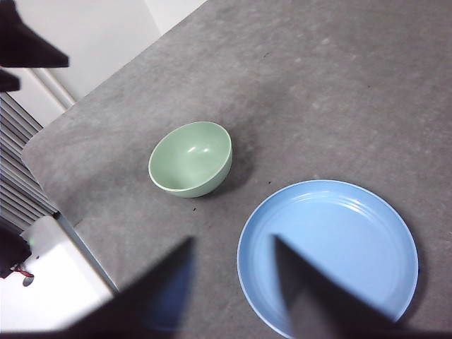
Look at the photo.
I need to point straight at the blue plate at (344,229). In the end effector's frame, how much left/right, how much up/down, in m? 0.142 meters right, then 0.145 meters down
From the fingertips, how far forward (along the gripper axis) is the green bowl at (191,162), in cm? 41.2 centimeters
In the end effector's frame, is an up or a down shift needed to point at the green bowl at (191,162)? down
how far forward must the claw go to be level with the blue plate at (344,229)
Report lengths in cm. 24.4 centimeters
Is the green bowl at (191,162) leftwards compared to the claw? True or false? true
